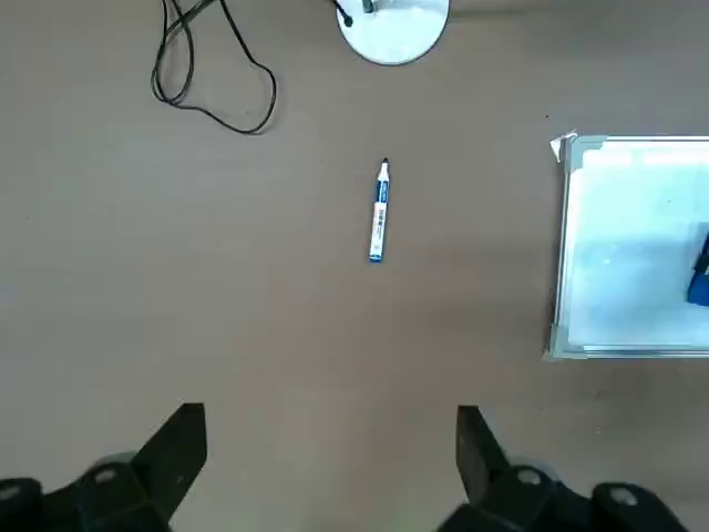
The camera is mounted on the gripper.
Operator: Robot, is the marker under 0.61m from your finger tips?
Robot: yes
